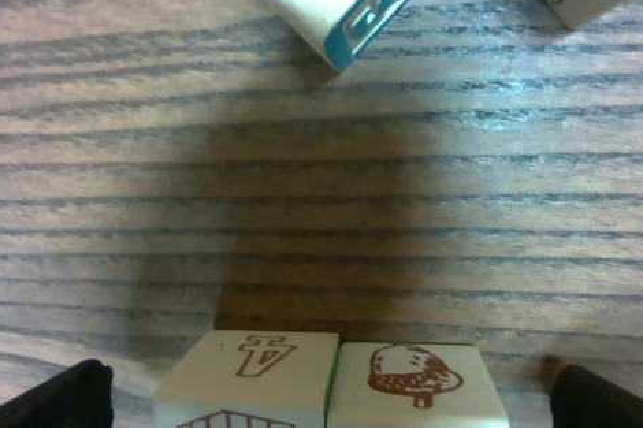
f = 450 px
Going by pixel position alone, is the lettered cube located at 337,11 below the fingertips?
no
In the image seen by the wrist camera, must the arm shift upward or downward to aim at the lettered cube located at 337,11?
up
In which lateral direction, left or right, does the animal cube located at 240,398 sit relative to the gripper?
left
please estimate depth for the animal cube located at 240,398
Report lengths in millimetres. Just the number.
75
